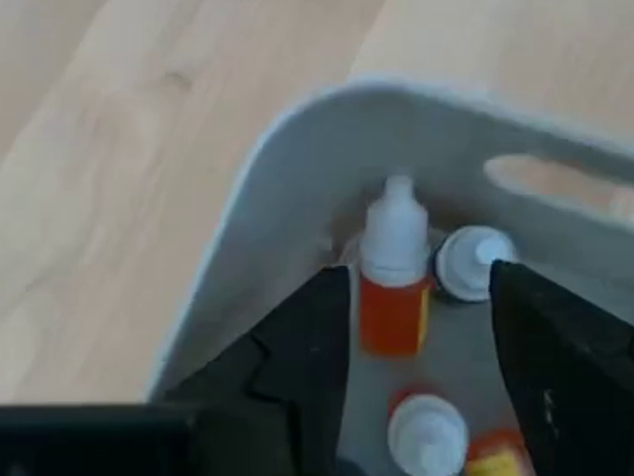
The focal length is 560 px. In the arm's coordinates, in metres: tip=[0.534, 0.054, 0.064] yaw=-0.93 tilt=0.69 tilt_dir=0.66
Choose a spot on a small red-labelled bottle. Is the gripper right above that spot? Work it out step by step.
Small red-labelled bottle: at (396, 231)
Where the gripper would land: (408, 297)
Gap right in the picture ≈ -0.003 m
Gap up in the picture ≈ 0.015 m
Picture right, in the arm's axes = (cos(yaw), sin(yaw)) = (cos(-0.93), sin(-0.93)) = (0.598, -0.802)
Picture up, in the arm's axes = (-sin(yaw), cos(yaw)) = (0.802, 0.598)
Move = gap right × picture right + gap up × picture up = -0.003 × (0.598, -0.802) + 0.015 × (0.802, 0.598) = (0.010, 0.011) m
Target = tip + move = (0.534, 0.054) + (0.010, 0.011) = (0.544, 0.065) m
Length of the move = √(0.010² + 0.011²) = 0.015 m
Lined up (within 0.02 m)? 0.015 < 0.02, so yes
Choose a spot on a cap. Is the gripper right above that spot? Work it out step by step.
Cap: at (476, 245)
Where the gripper would land: (408, 297)
Gap right in the picture ≈ 0.019 m
Gap up in the picture ≈ 0.015 m
Picture right, in the arm's axes = (cos(yaw), sin(yaw)) = (cos(-0.93), sin(-0.93)) = (0.598, -0.802)
Picture up, in the arm's axes = (-sin(yaw), cos(yaw)) = (0.802, 0.598)
Move = gap right × picture right + gap up × picture up = 0.019 × (0.598, -0.802) + 0.015 × (0.802, 0.598) = (0.023, -0.006) m
Target = tip + move = (0.534, 0.054) + (0.023, -0.006) = (0.557, 0.048) m
Length of the move = √(0.023² + (-0.006)²) = 0.024 m
Lined up (within 0.02 m)? 0.024 ≥ 0.02, so no
